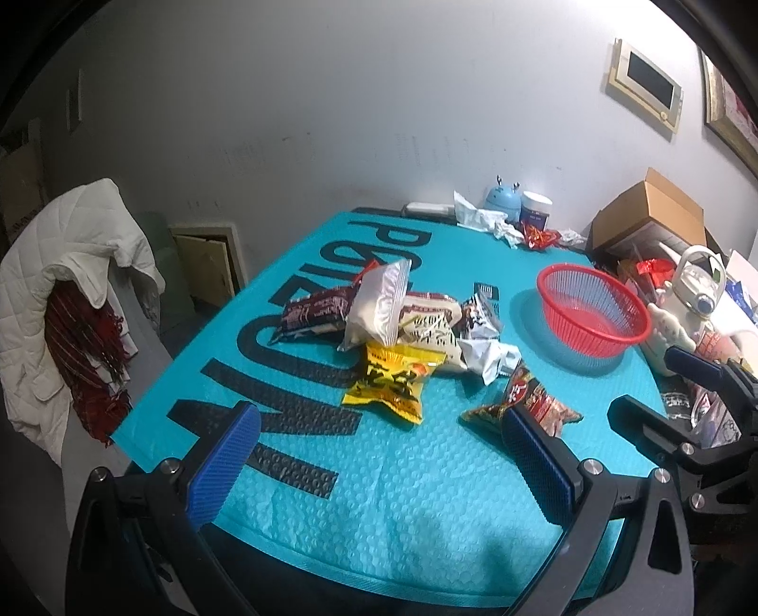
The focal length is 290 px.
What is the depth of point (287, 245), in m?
0.86
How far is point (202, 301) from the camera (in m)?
1.12
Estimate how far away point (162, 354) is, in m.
0.57
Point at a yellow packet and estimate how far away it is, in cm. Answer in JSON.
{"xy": [398, 371], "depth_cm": 24.2}
